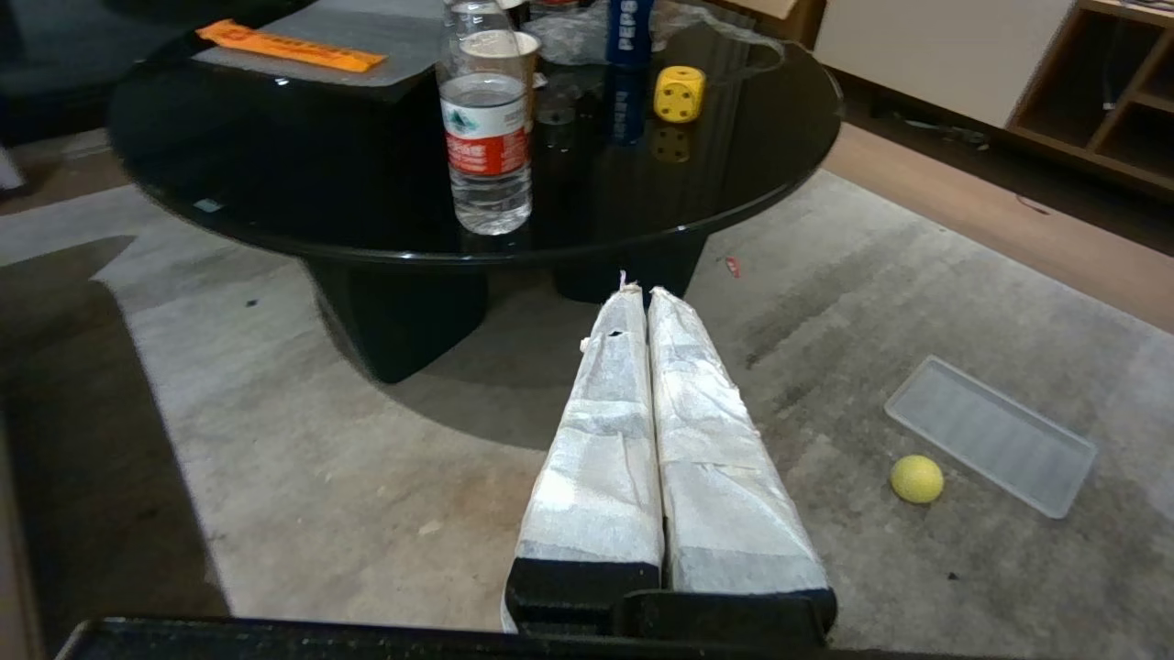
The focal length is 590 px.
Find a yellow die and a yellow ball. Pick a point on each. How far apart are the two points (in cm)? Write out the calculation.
Yellow die: at (682, 79), depth ≈ 67.4 cm
Yellow ball: at (914, 478), depth ≈ 80.2 cm
Difference across the image ≈ 59.3 cm
Depth difference = 80.2 − 67.4 = 12.8 cm
Straight-line distance = √(difference across the image² + depth difference²) = √(59.3² + 12.8²) = 60.7 cm
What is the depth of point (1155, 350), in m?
1.07
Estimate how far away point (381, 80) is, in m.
0.75
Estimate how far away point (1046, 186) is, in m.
1.49
